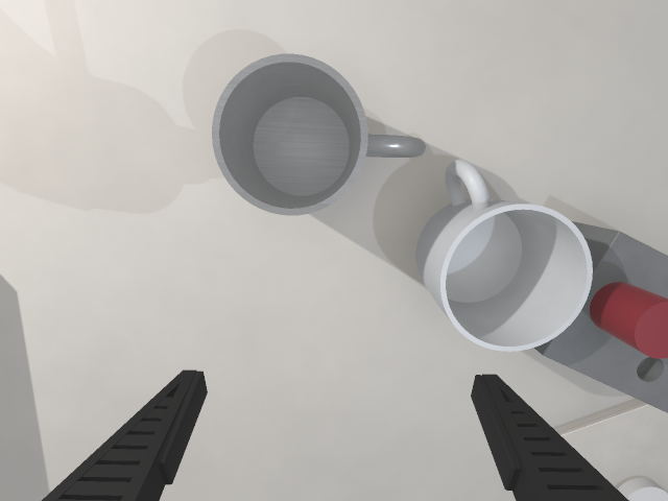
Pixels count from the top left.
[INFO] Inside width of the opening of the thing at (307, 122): 70 mm
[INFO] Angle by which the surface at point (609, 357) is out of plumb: 90°
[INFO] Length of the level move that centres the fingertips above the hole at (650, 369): 219 mm
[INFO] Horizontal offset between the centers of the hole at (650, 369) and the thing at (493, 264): 126 mm
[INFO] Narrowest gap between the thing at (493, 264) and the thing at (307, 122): 20 mm
